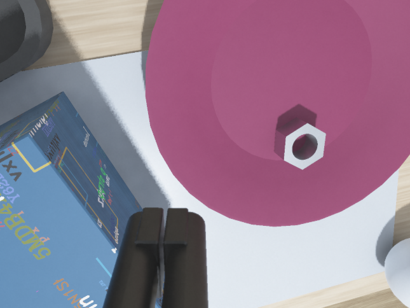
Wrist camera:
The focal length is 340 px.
Moving straight along its axis, the tool tip reaches the level of the plate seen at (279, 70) after 0.17 m.
The camera's distance to the box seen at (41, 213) comes out to 0.15 m.
The gap from the gripper tips to the nut is around 0.19 m.
Centering the claw on the plate means moving it 0.07 m to the right and 0.01 m up.
